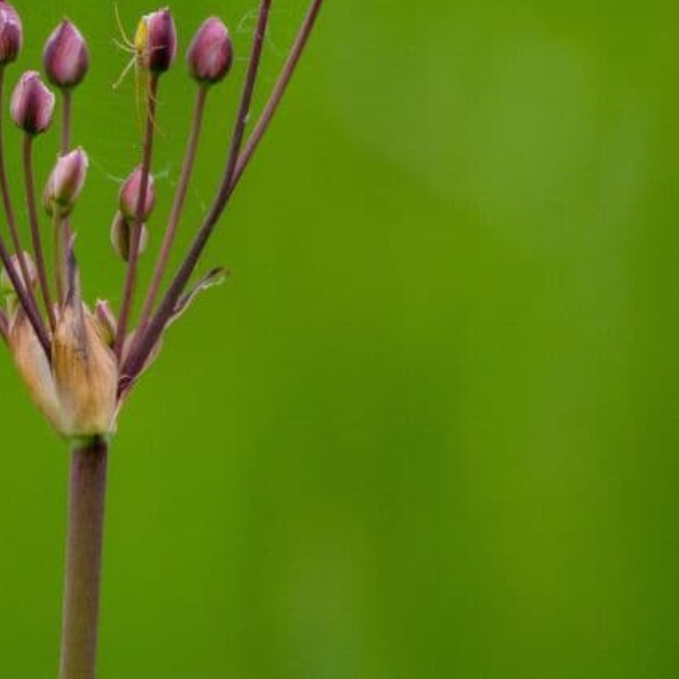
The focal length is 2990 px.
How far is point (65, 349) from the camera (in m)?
0.37
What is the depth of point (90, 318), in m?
0.37
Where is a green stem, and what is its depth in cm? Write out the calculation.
Pixel: (82, 559)
Edge pixels: (76, 678), (95, 437)
Apparent size = √((95 − 76)² + (678 − 437)²) = 242 px
Real size ≈ 2.8 cm
Depth = focal length × real size / apparent size = 2990 × 2.8 / 242 = 34.6 cm
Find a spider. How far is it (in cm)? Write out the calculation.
Pixel: (134, 60)
Edge pixels: (116, 5), (138, 122)
Apparent size = √((138 − 116)² + (122 − 5)²) = 119 px
Real size ≈ 1.5 cm
Depth = focal length × real size / apparent size = 2990 × 1.5 / 119 = 37.7 cm
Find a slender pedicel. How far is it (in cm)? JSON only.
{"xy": [219, 198], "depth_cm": 35.0}
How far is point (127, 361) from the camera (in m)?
0.37
